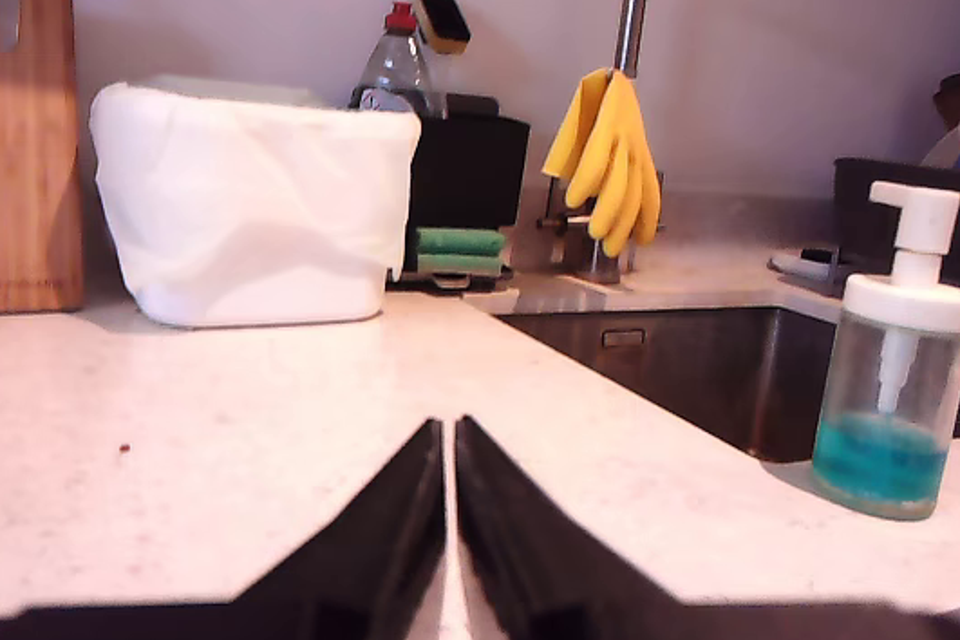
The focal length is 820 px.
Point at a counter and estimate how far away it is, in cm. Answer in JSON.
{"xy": [103, 438], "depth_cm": 42.9}
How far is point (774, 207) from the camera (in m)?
1.24
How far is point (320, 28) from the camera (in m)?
0.87
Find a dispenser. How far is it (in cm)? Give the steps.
Pixel: (897, 353)
Endpoints: (869, 514), (933, 188)
Size in the image = √((933 - 869)² + (514 - 188)²) = 332 px
Actual size ≈ 16.6 cm
Distance from the camera = focal length × actual size / size in the image = 820 × 16.6 / 332 = 41.0 cm
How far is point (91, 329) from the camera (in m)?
0.62
